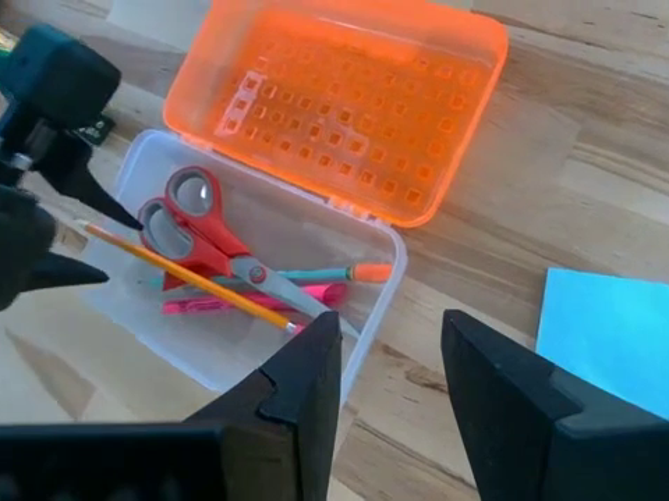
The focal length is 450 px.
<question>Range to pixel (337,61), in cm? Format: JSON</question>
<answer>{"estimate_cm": 32.7}</answer>
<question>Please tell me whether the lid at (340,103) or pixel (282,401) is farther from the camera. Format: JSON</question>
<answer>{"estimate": "lid at (340,103)"}</answer>
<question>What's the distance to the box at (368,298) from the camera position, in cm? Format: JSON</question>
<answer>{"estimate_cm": 28.7}</answer>
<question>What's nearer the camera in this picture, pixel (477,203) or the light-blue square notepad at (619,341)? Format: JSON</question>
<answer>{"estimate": "light-blue square notepad at (619,341)"}</answer>
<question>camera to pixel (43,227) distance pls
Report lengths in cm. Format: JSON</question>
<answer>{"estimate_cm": 23.1}</answer>
